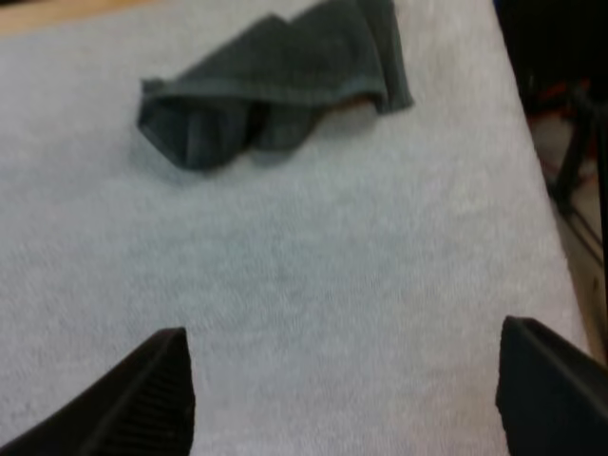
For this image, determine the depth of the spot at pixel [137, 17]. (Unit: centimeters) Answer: 57.9 cm
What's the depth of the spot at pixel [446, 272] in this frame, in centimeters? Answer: 42.5 cm
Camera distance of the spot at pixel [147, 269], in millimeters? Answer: 463 mm
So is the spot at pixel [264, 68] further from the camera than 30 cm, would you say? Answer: Yes
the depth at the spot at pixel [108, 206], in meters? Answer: 0.493 m
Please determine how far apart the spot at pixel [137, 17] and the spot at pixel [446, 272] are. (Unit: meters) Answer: 0.396 m
